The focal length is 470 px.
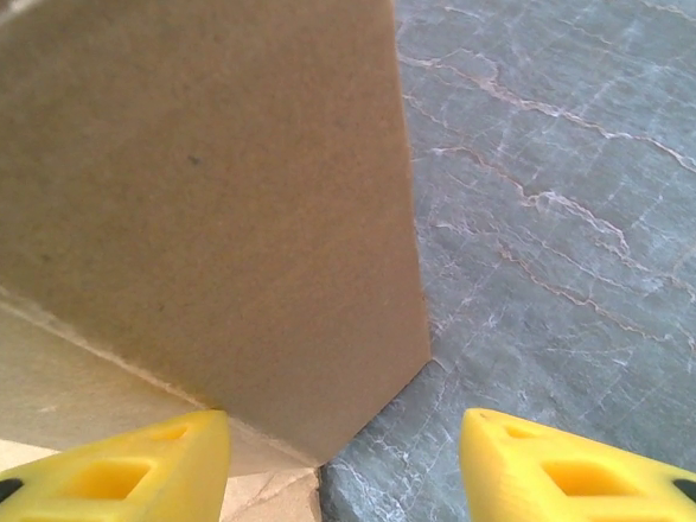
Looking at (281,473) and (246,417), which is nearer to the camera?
(246,417)

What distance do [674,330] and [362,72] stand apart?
0.15 m

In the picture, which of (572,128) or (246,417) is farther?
(572,128)

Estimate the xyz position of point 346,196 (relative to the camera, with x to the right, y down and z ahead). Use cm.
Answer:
(0.0, -1.2, 8.3)

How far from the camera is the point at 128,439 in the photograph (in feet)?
0.25

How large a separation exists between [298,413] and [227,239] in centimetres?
7.2

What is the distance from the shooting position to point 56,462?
69 mm

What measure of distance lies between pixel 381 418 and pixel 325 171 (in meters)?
0.12

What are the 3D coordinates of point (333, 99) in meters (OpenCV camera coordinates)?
(-0.002, -0.023, 0.066)

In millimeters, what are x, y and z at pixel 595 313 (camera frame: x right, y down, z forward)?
(88, 19, 164)

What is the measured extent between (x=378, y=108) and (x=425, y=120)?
0.517 ft

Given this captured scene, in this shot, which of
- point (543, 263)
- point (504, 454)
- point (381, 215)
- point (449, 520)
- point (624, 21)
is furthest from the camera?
point (624, 21)

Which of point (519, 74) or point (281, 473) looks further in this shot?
point (519, 74)

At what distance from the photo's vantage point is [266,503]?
0.17 metres

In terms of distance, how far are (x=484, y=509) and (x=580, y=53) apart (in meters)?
0.20

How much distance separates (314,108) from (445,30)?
20.9 centimetres

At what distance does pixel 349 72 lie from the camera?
2.51 inches

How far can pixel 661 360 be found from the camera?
0.15 meters

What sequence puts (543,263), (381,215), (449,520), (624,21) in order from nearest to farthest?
(381,215) → (449,520) → (543,263) → (624,21)

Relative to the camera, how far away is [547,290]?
0.566 ft

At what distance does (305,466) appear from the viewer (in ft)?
0.54

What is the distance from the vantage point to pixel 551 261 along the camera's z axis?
17.6cm

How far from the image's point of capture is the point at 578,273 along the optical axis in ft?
0.56
